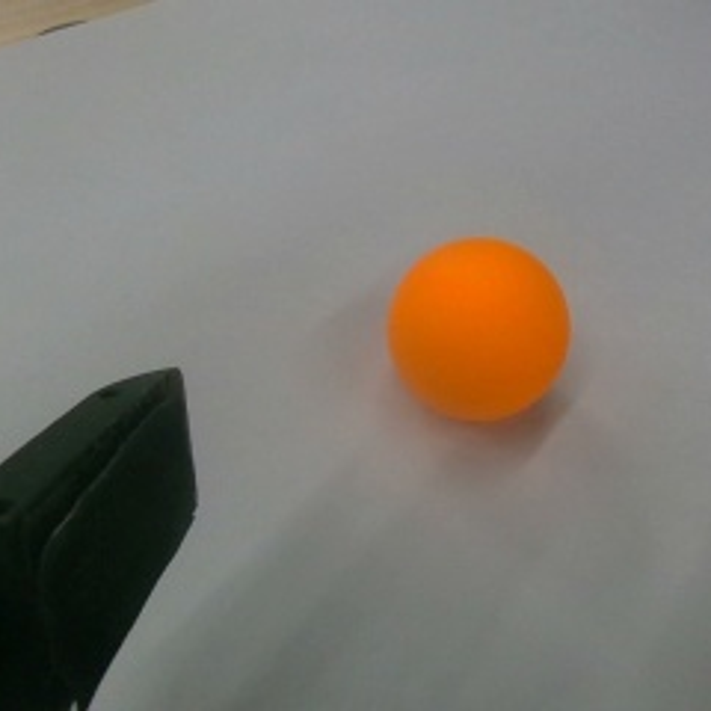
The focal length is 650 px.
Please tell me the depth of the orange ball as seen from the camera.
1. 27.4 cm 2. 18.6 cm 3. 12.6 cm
3
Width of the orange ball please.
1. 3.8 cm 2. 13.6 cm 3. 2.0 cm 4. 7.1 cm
1
